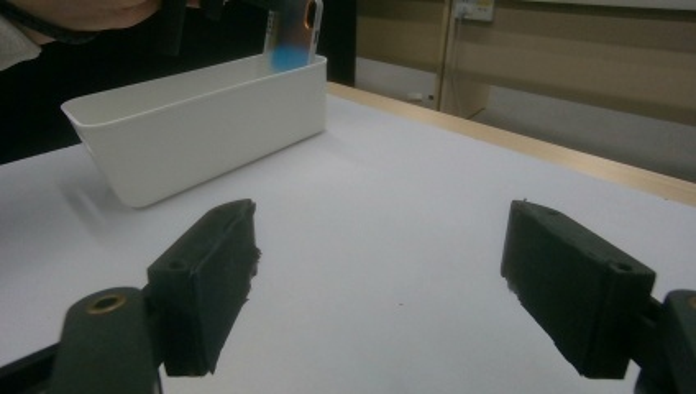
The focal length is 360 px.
The case at column 291, row 33 vs the bin at column 206, row 140: how much deeper into the scene is the first?

The case at column 291, row 33 is 7.7 cm farther back.

Is distance camera to the spot at column 48, row 173 smaller than 31 cm?

No

Along the viewing direction, how far away is the spot at column 585, row 46?

The spot at column 585, row 46 sits about 134.3 cm away.

I'd like to know which is nearer the camera: the spot at column 276, row 17 or the spot at column 616, row 99.

It looks like the spot at column 276, row 17 is nearer.

Would the spot at column 555, row 373 be more than 10 cm from the camera in this shot?

Yes

the depth at the spot at column 641, row 164?

Looks like 156.4 cm.

